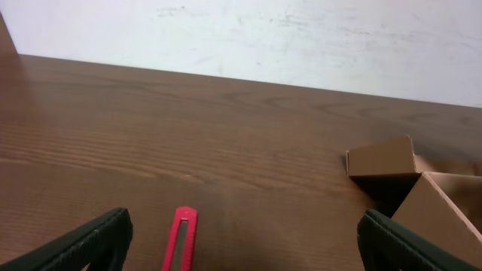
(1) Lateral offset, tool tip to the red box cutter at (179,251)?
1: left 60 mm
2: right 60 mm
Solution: 1
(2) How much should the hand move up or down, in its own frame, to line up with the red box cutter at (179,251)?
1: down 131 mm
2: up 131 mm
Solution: 1
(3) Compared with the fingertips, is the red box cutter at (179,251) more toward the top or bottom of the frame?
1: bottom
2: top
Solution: 1
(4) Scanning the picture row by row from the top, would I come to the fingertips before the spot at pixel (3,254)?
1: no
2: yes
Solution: 2
